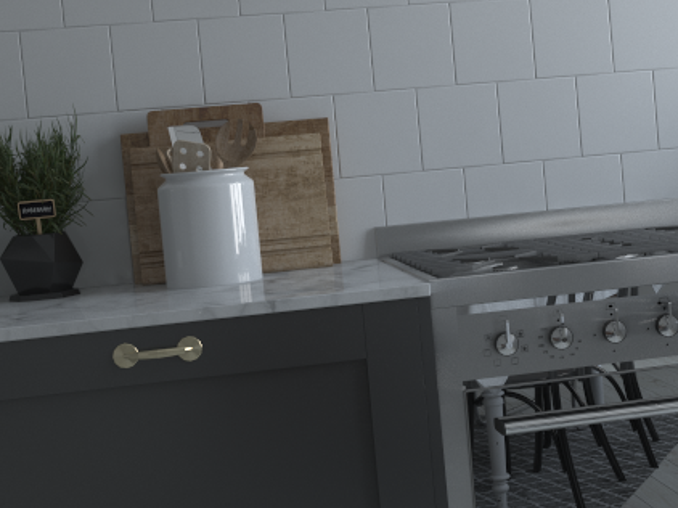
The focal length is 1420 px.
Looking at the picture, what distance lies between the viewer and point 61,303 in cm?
253

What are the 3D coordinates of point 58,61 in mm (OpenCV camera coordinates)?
(-533, -368, 2780)

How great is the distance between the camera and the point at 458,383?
7.49 feet

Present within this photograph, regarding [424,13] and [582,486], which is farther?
[424,13]

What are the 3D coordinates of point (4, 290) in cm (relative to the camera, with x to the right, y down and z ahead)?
(-64, 7, 279)

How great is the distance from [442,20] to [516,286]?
2.56 feet

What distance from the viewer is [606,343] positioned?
7.56 feet

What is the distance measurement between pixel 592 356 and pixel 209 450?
629 mm

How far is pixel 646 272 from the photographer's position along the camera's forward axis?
2.30 meters

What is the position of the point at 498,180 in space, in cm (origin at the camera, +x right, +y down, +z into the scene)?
(33, -15, 289)

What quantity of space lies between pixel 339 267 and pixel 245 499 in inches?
23.9

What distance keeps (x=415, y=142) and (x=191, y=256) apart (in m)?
0.56

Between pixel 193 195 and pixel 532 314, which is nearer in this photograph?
pixel 532 314

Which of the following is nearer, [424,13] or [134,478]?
[134,478]

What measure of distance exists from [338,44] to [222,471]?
0.97 m

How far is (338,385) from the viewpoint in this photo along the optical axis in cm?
226

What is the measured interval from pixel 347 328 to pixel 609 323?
426 mm

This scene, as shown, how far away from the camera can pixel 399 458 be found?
2.27m

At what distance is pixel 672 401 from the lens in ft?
7.59

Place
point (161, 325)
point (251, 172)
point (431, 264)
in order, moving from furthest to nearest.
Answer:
point (251, 172) > point (431, 264) > point (161, 325)

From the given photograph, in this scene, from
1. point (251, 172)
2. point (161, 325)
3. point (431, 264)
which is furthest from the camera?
point (251, 172)

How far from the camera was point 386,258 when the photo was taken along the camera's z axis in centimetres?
281

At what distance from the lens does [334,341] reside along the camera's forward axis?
7.37ft
